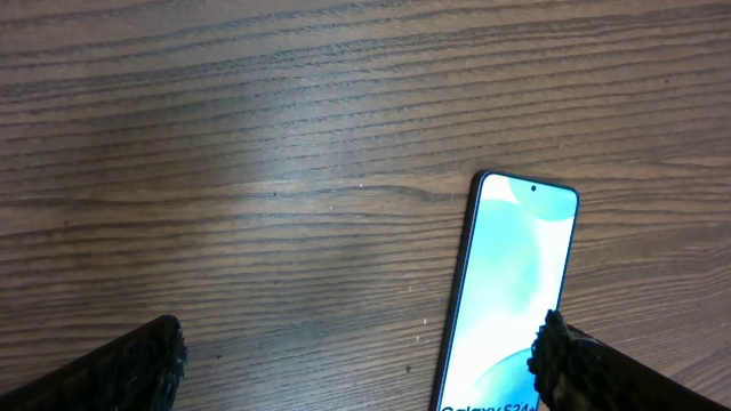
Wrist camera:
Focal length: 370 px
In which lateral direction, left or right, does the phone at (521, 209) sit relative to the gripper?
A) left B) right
B) right
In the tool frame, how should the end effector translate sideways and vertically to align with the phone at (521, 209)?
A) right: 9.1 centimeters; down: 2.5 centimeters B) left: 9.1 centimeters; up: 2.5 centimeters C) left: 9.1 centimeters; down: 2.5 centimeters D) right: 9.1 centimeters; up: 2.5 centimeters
A) right: 9.1 centimeters; down: 2.5 centimeters
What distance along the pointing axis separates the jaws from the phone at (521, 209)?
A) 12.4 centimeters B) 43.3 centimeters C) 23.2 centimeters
A) 12.4 centimeters
